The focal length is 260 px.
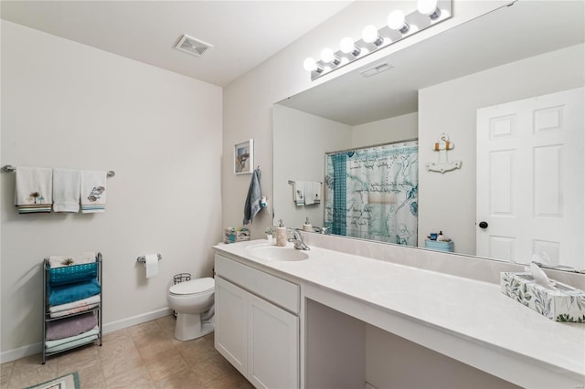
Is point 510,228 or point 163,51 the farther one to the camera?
point 163,51

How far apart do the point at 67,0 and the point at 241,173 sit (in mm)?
1694

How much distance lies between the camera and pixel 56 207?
196 centimetres

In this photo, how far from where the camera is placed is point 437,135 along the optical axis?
128cm

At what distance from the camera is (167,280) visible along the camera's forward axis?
102 inches

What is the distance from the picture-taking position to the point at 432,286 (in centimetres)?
107

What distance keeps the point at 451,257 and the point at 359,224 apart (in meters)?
0.55

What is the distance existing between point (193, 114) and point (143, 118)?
1.58 ft

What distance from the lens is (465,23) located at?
1.18m

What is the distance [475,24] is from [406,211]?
0.91m

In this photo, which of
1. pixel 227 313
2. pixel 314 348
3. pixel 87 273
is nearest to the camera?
pixel 314 348

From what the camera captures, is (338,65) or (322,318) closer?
(322,318)

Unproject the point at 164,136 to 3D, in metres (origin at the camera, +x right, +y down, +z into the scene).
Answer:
(-1.27, -0.58, 2.55)

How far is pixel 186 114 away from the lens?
2.69 metres

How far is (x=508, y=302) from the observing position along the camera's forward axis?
901 mm

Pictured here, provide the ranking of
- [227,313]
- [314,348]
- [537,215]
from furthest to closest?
[227,313], [314,348], [537,215]

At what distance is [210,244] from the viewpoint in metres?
2.88

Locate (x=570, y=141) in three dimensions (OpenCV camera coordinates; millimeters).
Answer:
(985, -189, 911)

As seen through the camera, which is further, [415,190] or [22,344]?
[22,344]

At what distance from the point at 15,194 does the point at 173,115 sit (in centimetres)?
135

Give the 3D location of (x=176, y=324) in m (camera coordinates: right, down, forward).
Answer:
(-0.99, 1.11, 2.20)

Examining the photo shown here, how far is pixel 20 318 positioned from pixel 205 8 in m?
2.60

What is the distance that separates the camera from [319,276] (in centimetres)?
120
